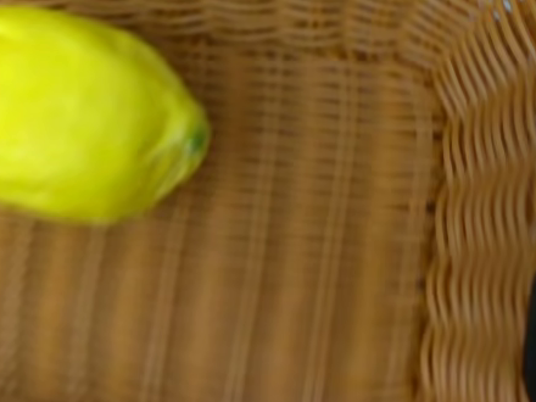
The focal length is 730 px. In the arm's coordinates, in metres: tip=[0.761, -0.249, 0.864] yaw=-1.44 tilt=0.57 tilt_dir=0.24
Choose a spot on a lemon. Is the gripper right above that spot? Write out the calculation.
Lemon: pixel (51, 113)
Spot straight below the gripper: (255, 284)
Gap right in the image ~ -0.052 m
Gap up in the image ~ 0.046 m
Image right, in the arm's axes = (cos(yaw), sin(yaw)) = (cos(-1.44), sin(-1.44)) = (0.130, -0.991)
Image up, in the arm's axes = (-sin(yaw), cos(yaw)) = (0.991, 0.130)
Move = gap right * image right + gap up * image up = -0.052 * (0.130, -0.991) + 0.046 * (0.991, 0.130) = (0.039, 0.058) m
New position = tip + move = (0.761, -0.249) + (0.039, 0.058) = (0.800, -0.191) m
Length of the move = sqrt(0.039**2 + 0.058**2) = 0.070 m
Lined up (within 0.02 m)? 0.070 >= 0.02, so no
